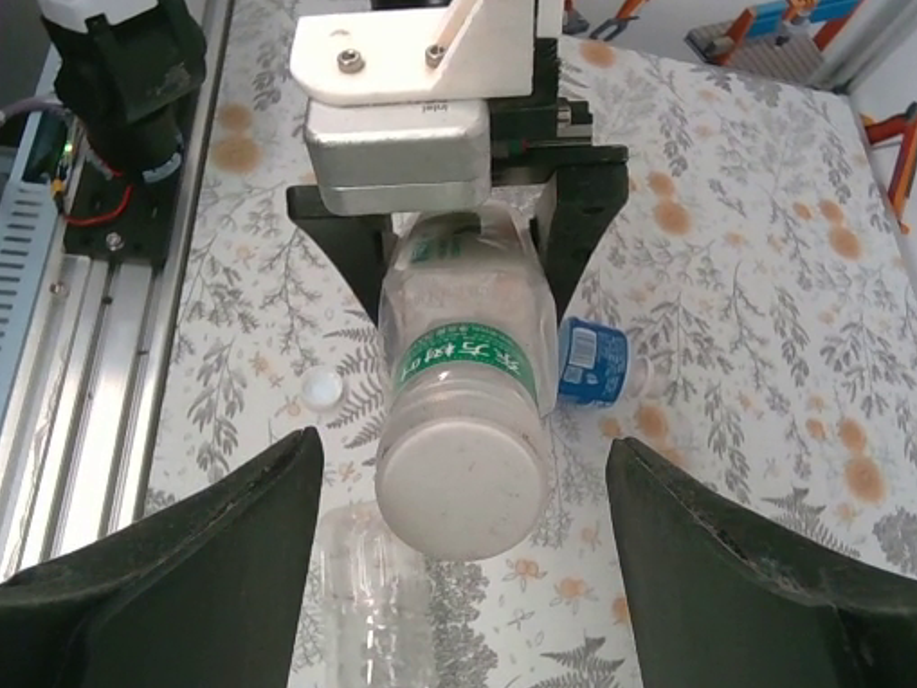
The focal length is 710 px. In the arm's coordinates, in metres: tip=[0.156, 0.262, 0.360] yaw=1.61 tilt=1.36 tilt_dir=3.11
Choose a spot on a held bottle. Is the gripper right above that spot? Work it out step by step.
Held bottle: pixel (465, 404)
Spot straight below the gripper: (454, 463)
Gap right in the picture ≈ 0.002 m
Gap up in the picture ≈ 0.013 m
Picture right, in the arm's axes = (cos(yaw), sin(yaw)) = (cos(1.61), sin(1.61)) = (-0.039, 0.999)
Picture up, in the arm's axes = (-sin(yaw), cos(yaw)) = (-0.999, -0.039)
Move = gap right × picture right + gap up × picture up = 0.002 × (-0.039, 0.999) + 0.013 × (-0.999, -0.039) = (-0.013, 0.001) m
Goal = tip + move = (0.156, 0.262) + (-0.013, 0.001) = (0.143, 0.263) m
Distance to move = √((-0.013)² + 0.001²) = 0.013 m
Lined up (within 0.02 m)? 0.013 < 0.02, so yes
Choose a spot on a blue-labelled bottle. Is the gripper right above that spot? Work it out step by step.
Blue-labelled bottle: pixel (595, 361)
Spot straight below the gripper: (454, 463)
Gap right in the picture ≈ 0.177 m
Gap up in the picture ≈ 0.188 m
Picture right, in the arm's axes = (cos(yaw), sin(yaw)) = (cos(1.61), sin(1.61)) = (-0.039, 0.999)
Picture up, in the arm's axes = (-sin(yaw), cos(yaw)) = (-0.999, -0.039)
Move = gap right × picture right + gap up × picture up = 0.177 × (-0.039, 0.999) + 0.188 × (-0.999, -0.039) = (-0.195, 0.169) m
Goal = tip + move = (0.156, 0.262) + (-0.195, 0.169) = (-0.039, 0.431) m
Distance to move = √((-0.195)² + 0.169²) = 0.258 m
Lined up (within 0.02 m)? 0.258 ≥ 0.02, so no
